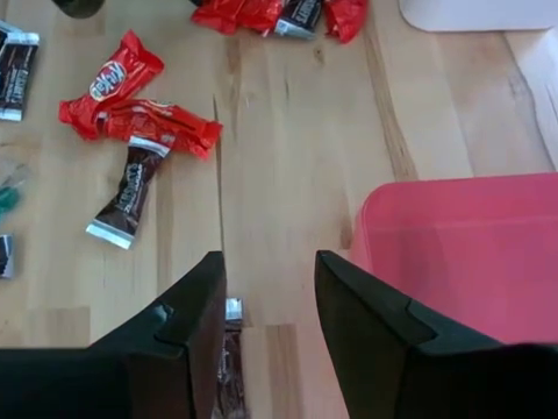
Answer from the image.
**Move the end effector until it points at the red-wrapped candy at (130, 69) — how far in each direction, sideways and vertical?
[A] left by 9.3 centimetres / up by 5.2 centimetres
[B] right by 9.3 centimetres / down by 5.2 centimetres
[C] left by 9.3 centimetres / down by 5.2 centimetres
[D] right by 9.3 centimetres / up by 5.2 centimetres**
[A] left by 9.3 centimetres / up by 5.2 centimetres

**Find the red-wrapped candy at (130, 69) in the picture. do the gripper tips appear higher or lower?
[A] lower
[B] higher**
[A] lower

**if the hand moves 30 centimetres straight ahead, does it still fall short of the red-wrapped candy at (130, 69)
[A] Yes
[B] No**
[B] No

